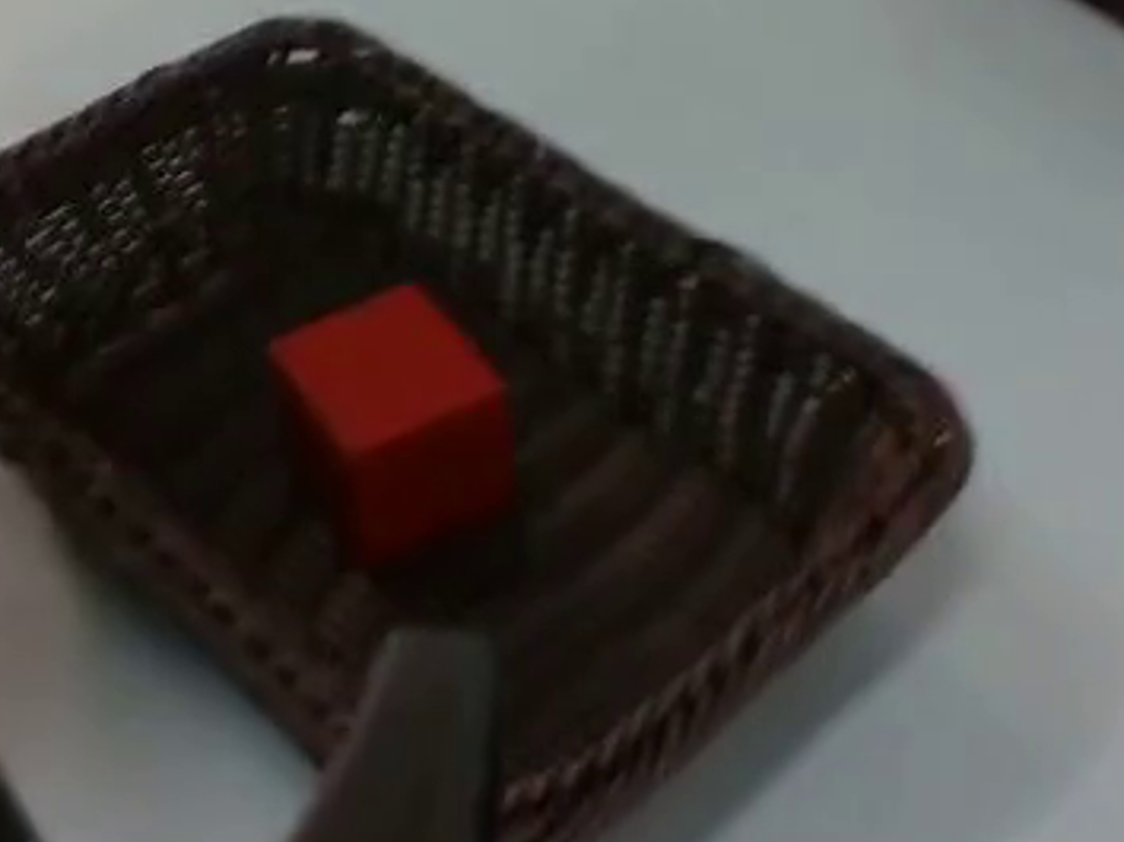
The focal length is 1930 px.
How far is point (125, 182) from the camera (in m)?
0.627
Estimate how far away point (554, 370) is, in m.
0.598
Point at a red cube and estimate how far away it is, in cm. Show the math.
Position in the image: (398, 401)
Edges: (359, 306), (453, 532)
Span in the image = √((453 - 359)² + (532 - 306)²) = 245 px
Physical span ≈ 6.9 cm
Distance from the camera = focal length × physical span / span in the image = 1930 × 6.9 / 245 = 54.4 cm
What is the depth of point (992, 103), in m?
0.712
